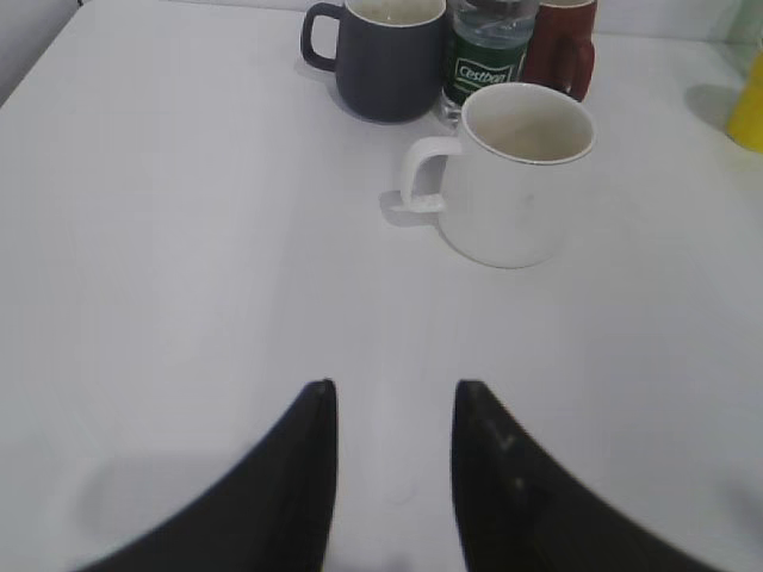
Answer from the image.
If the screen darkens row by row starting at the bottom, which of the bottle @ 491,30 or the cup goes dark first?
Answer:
The cup
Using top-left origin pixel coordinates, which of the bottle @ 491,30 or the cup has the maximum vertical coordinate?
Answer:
The cup
